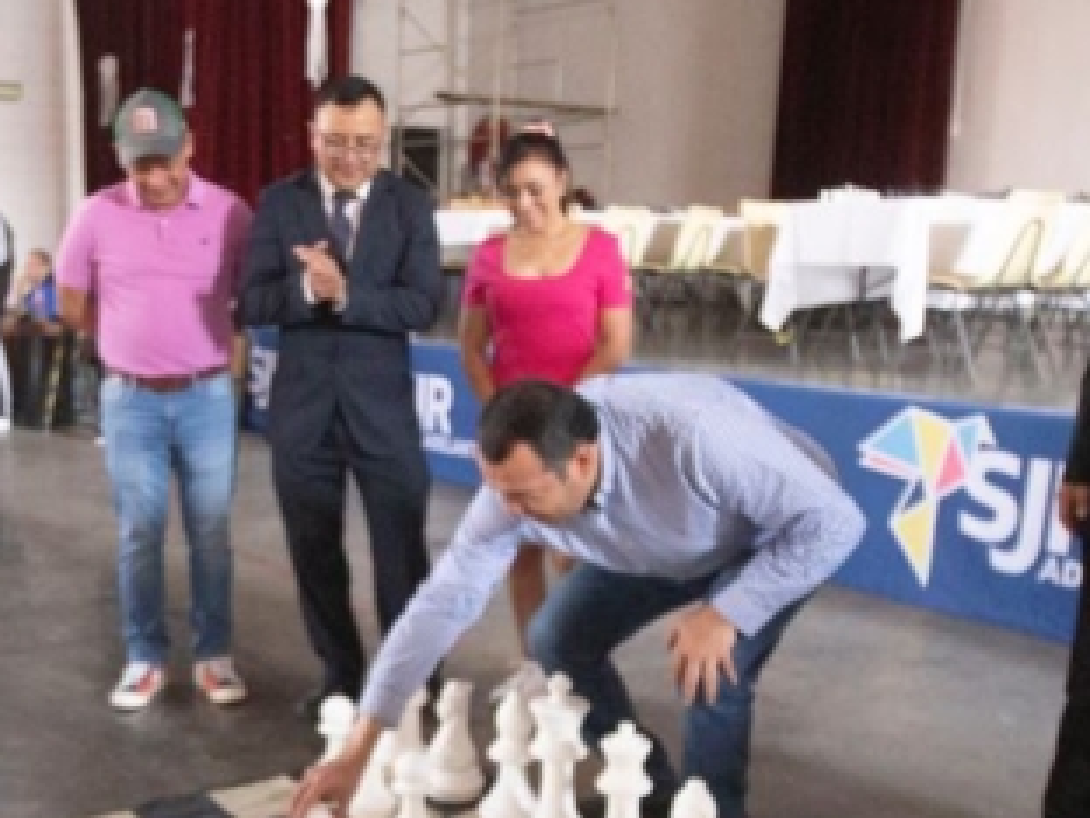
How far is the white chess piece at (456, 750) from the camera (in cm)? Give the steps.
Edges: (456, 678), (456, 806)
Actual span ≈ 22.9 cm
Span in pixels = 806 − 678 = 128 px
Focal length ≈ 1440 px
Distance from the camera = focal length × actual span ÷ span in pixels = 1440 × 22.9 ÷ 128 = 257.6 cm
